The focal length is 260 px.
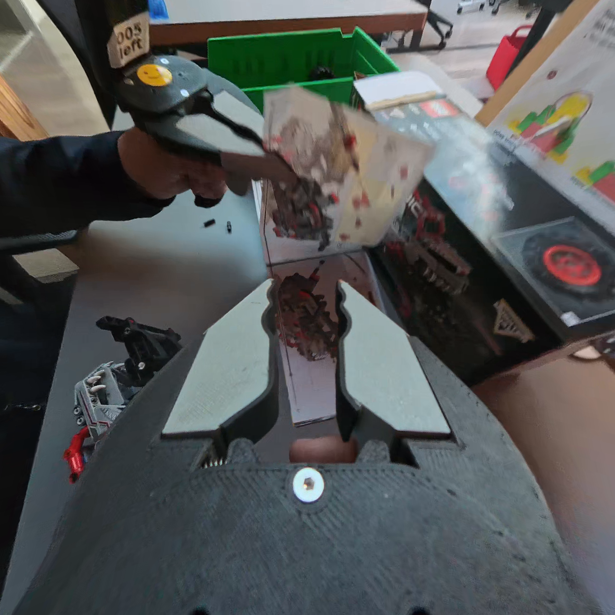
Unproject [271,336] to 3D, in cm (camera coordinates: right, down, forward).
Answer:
(-1.5, 1.2, 10.7)

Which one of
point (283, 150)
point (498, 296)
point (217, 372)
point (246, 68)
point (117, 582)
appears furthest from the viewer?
point (246, 68)

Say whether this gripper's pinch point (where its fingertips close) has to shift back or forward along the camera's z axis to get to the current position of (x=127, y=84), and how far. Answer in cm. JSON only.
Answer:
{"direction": "forward", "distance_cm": 5.1}

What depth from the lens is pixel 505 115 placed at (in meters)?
0.270

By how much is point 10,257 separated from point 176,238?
0.332 m

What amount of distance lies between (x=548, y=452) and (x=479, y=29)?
4.572 m

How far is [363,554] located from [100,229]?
46.7 cm

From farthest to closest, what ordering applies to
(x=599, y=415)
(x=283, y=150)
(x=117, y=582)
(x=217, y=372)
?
(x=599, y=415), (x=283, y=150), (x=217, y=372), (x=117, y=582)

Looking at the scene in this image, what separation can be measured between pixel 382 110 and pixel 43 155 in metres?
0.333

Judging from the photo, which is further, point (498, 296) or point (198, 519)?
point (498, 296)

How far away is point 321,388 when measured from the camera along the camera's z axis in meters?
0.257

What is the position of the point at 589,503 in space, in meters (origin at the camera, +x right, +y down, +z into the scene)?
(0.230, 0.160, 0.211)

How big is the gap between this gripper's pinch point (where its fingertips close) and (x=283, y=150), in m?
0.121

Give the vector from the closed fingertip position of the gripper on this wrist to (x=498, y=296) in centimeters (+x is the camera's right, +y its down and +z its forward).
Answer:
(12.1, 0.7, 0.9)

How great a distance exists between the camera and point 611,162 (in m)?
0.212

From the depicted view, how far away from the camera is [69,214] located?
28.7 cm

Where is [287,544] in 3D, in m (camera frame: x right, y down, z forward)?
(-0.003, 0.039, 0.042)

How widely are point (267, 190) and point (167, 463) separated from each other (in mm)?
238

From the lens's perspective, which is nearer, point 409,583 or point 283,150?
point 409,583

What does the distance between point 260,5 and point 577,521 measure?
1072mm

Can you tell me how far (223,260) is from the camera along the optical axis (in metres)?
0.338

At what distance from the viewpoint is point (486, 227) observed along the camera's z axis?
0.174 meters

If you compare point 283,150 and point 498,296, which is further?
point 283,150

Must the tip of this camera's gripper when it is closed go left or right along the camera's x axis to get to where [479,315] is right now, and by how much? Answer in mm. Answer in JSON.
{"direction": "right", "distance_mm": 121}

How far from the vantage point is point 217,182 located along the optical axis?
0.264m

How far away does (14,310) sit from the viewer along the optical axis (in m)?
0.323

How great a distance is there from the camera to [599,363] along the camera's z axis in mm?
270
